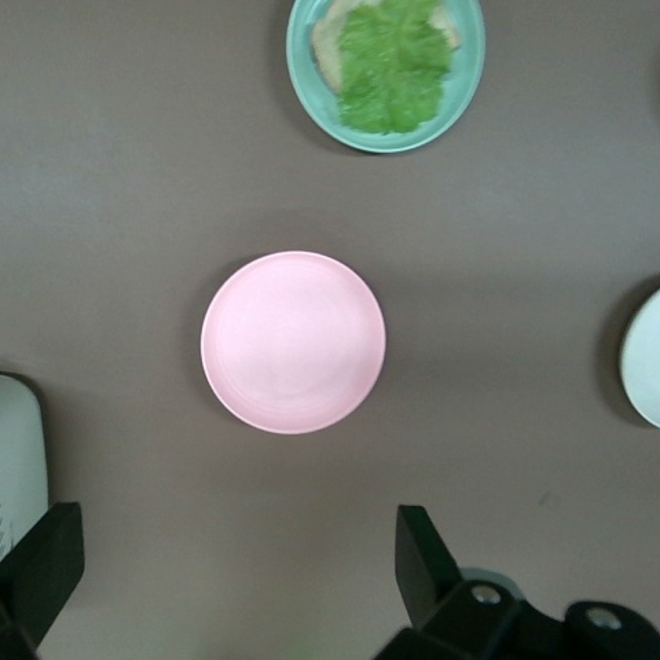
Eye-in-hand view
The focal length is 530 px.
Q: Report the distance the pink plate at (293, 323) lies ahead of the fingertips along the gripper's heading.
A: about 42.6 centimeters
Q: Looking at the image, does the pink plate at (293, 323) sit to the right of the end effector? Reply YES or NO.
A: YES
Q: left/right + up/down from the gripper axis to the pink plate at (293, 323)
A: 3.3 centimeters to the right / 3.8 centimeters up
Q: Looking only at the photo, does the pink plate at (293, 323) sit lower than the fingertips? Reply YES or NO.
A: NO
